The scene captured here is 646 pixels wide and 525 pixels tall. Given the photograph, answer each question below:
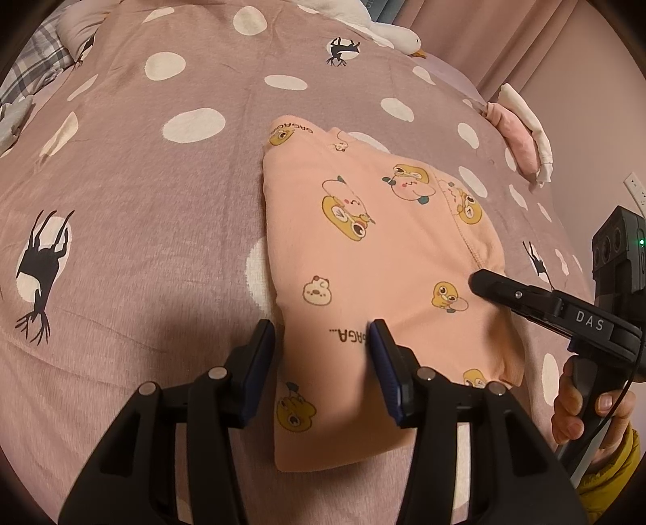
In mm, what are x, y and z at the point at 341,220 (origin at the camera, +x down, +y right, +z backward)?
(-25, 10, -137)

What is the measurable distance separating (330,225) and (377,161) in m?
0.10

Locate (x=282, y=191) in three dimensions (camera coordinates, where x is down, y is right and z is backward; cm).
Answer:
(-4.2, -2.3, -13.7)

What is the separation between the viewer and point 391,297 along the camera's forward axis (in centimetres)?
13.9

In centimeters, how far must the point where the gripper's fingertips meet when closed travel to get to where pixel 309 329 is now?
3.1

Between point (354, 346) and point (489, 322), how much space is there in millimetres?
112

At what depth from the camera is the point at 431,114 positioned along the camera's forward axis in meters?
0.40

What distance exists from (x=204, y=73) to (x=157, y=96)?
0.300 feet

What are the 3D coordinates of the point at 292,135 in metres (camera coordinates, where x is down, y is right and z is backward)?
(-0.094, -0.022, -0.162)

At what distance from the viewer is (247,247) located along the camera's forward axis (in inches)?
6.00

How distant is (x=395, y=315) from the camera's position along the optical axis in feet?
0.44

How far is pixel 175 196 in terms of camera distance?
153 millimetres

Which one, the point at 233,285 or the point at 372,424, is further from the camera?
the point at 233,285

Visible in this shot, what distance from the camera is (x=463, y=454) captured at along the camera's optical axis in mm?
115

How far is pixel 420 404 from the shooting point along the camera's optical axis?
67 millimetres

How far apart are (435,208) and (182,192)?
19.4 cm

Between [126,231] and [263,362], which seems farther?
[126,231]

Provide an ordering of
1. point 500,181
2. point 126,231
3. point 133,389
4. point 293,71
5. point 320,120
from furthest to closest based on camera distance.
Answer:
point 500,181, point 293,71, point 320,120, point 126,231, point 133,389

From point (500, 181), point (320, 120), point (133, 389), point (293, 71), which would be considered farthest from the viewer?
point (500, 181)

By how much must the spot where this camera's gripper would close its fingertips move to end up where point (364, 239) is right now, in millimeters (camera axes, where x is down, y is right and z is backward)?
(-50, 24, -13)

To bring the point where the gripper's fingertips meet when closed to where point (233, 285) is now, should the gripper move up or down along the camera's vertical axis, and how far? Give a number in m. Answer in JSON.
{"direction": "up", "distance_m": 0.023}

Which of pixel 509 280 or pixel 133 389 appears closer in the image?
pixel 133 389

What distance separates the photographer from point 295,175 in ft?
0.47

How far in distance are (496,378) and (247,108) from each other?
1.163 ft

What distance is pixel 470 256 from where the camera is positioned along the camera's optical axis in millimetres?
167

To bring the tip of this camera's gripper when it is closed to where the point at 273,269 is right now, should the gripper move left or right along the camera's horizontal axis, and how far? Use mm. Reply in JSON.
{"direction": "left", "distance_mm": 24}

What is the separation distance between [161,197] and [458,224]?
22.9 cm
